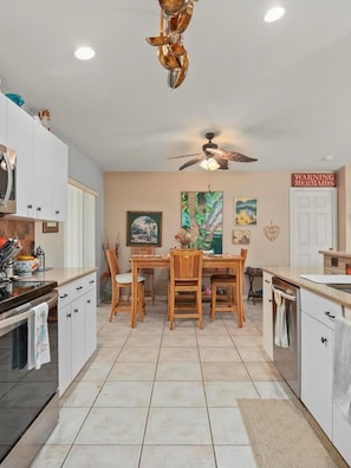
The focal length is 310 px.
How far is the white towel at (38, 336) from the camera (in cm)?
163.0
